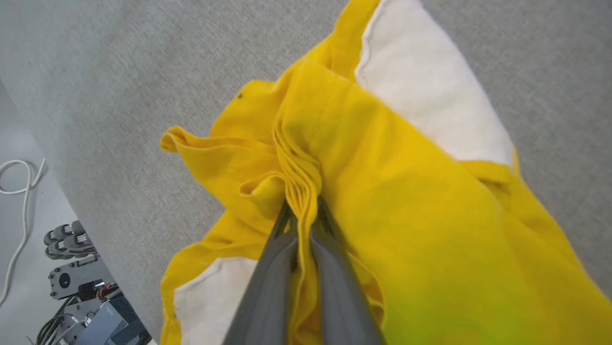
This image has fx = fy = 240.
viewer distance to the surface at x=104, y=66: 14.7 cm
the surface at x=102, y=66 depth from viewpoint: 14.7 cm
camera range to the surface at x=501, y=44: 10.9 cm
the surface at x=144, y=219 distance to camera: 14.1 cm
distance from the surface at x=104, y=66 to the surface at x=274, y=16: 11.5 cm
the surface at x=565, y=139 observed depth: 10.1 cm
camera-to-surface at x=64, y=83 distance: 15.5 cm
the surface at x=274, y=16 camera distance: 12.4 cm
